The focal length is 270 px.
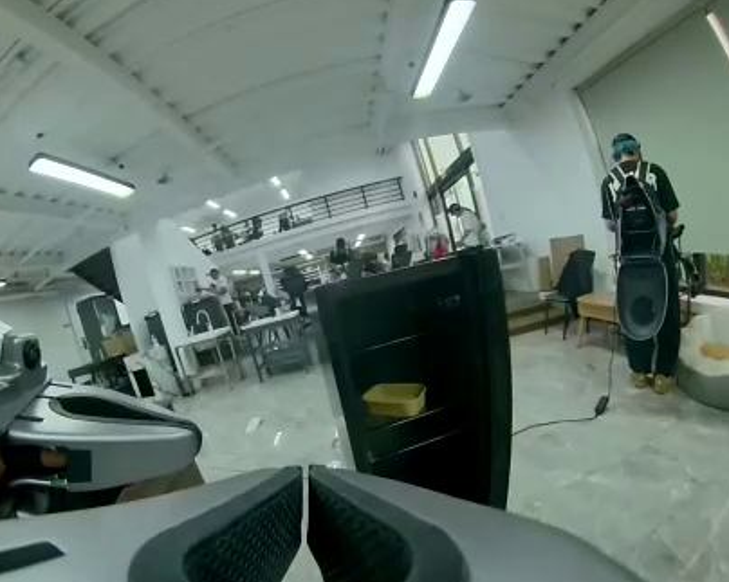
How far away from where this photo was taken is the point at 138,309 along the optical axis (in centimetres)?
348.4

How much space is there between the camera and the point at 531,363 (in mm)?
2313

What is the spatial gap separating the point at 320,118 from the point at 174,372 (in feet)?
12.899

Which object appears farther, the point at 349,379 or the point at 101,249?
the point at 101,249

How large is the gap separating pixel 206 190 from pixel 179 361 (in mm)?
2541

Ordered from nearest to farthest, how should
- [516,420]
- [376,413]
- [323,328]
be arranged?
[323,328], [376,413], [516,420]

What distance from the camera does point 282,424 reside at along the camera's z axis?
2.026m

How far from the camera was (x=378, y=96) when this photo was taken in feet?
8.829

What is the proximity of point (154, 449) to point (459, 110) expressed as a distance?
4500mm

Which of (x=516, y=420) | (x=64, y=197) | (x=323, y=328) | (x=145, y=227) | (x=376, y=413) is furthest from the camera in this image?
(x=145, y=227)

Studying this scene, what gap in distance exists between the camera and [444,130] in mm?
3574

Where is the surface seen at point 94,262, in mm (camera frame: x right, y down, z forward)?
(-4838, -745, 3566)

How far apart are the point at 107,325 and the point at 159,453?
18.720 feet

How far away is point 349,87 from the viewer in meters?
2.538

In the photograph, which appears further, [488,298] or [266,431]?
[266,431]

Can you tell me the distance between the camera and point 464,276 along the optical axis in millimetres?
654

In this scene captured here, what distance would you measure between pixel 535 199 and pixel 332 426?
12.622 ft

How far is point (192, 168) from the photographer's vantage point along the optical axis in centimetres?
286.3

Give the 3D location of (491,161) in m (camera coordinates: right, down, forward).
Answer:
(2.068, -2.089, 4.255)

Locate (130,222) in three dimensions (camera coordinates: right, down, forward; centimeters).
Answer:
(-341.0, -118.2, 319.1)

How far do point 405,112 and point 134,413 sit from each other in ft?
13.171

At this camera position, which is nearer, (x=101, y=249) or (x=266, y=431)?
(x=266, y=431)

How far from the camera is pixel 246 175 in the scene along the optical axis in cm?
350.1
